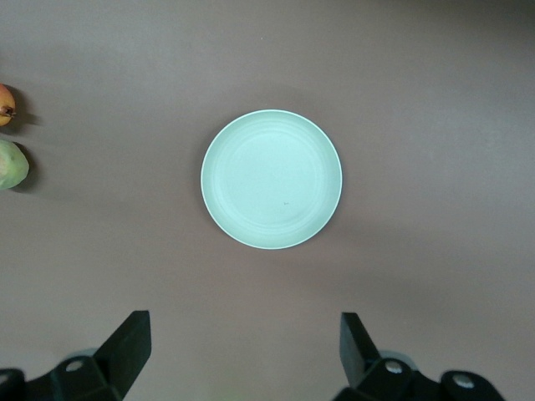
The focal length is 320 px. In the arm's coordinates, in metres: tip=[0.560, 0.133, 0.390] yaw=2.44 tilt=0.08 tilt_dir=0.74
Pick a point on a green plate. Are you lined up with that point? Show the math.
Green plate: pixel (271, 180)
Going straight down, the gripper lands at: (262, 194)
Gap right in the picture ≈ 0.014 m
Gap up in the picture ≈ 0.024 m
Picture right, in the arm's axes = (cos(yaw), sin(yaw)) = (cos(2.44), sin(2.44)) = (-0.764, 0.645)
Picture up, in the arm's axes = (-sin(yaw), cos(yaw)) = (-0.645, -0.764)
Move = gap right × picture right + gap up × picture up = 0.014 × (-0.764, 0.645) + 0.024 × (-0.645, -0.764) = (-0.026, -0.009) m
New position = tip + move = (0.560, 0.133) + (-0.026, -0.009) = (0.534, 0.124) m
Length of the move = √((-0.026)² + (-0.009)²) = 0.028 m
Lined up (within 0.02 m)? 0.028 ≥ 0.02, so no
